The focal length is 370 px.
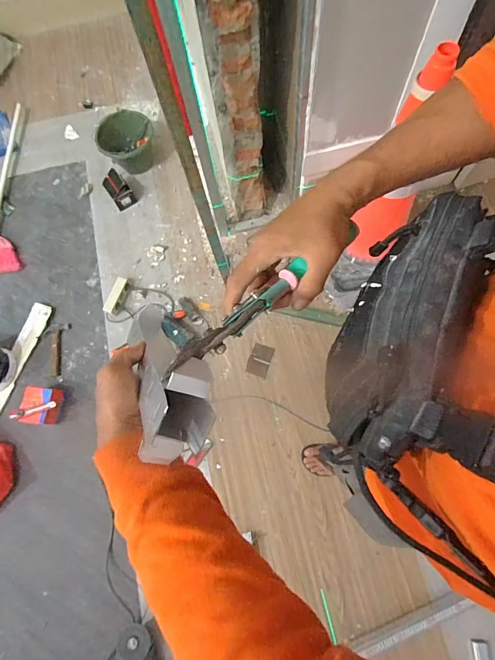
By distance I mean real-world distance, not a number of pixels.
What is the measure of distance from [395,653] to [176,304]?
142.1 cm

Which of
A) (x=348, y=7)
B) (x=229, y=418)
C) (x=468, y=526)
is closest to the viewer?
(x=468, y=526)

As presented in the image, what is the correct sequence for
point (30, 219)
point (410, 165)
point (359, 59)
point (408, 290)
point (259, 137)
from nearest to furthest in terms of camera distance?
point (408, 290) → point (410, 165) → point (359, 59) → point (259, 137) → point (30, 219)

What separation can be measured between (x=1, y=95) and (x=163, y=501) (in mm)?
2261

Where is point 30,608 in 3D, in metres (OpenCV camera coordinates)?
(-0.738, 0.953, 1.294)

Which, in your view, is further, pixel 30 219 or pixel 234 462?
pixel 30 219

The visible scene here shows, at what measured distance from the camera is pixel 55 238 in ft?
5.319

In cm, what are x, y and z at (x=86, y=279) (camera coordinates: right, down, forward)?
(-67.5, -21.4, 155.4)

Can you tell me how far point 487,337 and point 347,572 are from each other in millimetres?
1214

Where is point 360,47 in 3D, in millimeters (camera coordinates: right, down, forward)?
(297, -740, 933)

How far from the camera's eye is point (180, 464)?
0.318 m

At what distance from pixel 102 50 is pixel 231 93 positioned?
1.318 metres

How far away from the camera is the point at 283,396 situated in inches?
55.23

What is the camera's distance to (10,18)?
186.6cm

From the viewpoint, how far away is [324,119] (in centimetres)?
109.7

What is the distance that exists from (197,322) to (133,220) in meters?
0.586

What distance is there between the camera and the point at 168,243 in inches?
61.79

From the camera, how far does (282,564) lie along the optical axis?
3.984ft

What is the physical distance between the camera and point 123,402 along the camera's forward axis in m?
0.336

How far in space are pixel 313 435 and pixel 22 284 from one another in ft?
4.431

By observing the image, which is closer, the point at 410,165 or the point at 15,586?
the point at 410,165

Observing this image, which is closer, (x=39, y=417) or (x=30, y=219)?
(x=39, y=417)

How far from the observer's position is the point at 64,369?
1.458m
